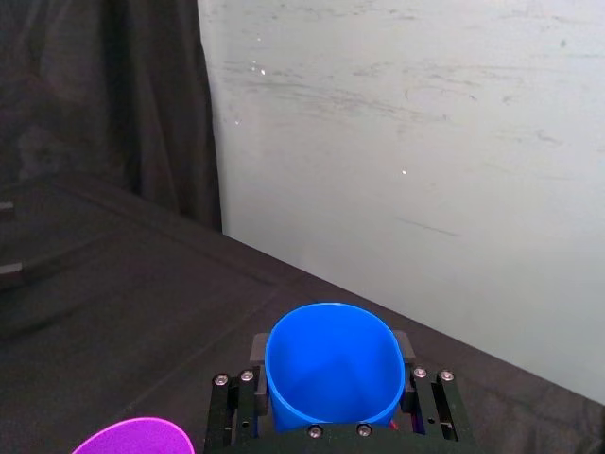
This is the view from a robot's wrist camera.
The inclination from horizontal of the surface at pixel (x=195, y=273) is 0°.
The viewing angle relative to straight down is 62°.
